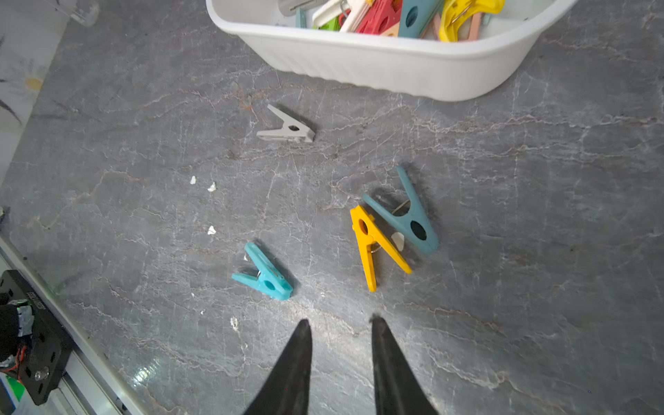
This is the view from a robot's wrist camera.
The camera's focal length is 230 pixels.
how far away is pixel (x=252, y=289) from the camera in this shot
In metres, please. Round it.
0.20 m

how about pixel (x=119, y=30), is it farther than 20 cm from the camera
yep

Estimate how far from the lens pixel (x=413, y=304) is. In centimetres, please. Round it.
16 cm

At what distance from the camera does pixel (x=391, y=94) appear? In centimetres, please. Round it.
19 cm

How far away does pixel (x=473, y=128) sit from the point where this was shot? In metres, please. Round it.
0.16 m

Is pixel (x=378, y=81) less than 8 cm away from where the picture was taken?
nope

